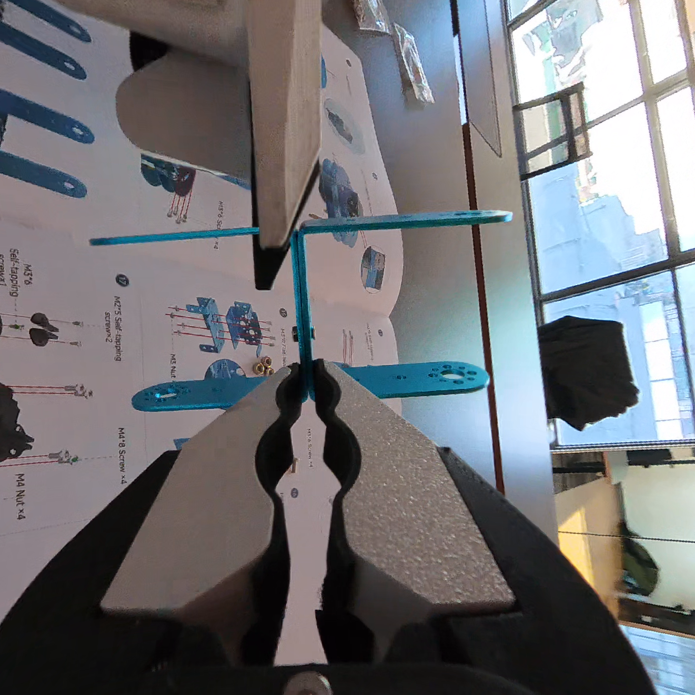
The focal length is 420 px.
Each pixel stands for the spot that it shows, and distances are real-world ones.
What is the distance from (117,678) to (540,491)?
0.532 m

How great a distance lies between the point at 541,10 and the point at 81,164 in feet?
16.489

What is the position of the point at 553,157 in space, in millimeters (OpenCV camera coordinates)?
(1126, -1005, 2637)

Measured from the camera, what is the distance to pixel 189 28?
97mm

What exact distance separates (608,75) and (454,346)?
13.722 feet

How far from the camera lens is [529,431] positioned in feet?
1.637

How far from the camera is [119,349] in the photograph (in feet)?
0.525

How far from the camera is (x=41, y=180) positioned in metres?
0.152

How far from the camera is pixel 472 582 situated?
0.064 meters

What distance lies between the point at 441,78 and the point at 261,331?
1.324 ft

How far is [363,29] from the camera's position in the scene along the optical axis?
377 millimetres

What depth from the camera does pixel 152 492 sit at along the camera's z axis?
0.078m

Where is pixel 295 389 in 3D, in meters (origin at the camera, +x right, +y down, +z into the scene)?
(-0.016, 0.014, 0.126)

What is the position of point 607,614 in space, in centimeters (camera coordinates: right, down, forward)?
(3.9, 4.1, 6.2)

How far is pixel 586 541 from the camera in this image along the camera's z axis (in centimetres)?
262.7

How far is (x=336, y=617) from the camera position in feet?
0.672
